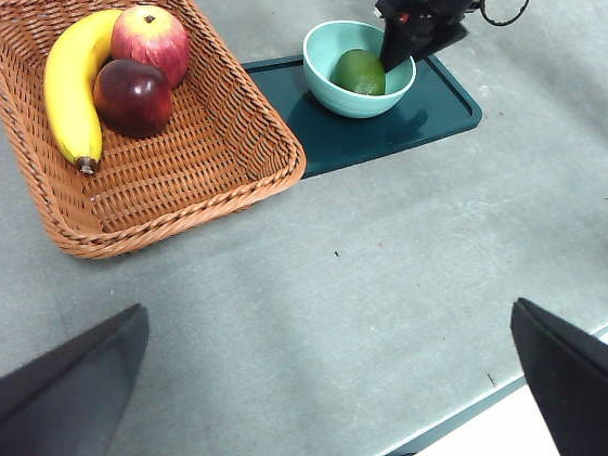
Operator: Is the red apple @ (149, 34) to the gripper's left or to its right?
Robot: Left.
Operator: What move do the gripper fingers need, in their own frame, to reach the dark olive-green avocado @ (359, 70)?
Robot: Right: 1.1 in; up: 0.6 in; forward: 16.4 in.
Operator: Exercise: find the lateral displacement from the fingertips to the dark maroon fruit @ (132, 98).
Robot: Left: 6.5 in.
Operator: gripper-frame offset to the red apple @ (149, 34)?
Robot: Left: 6.3 in; up: 2.1 in; forward: 13.7 in.
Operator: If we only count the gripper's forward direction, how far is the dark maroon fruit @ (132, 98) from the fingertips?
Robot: Approximately 11.9 in.
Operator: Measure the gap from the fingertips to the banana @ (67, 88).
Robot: Approximately 14.9 in.
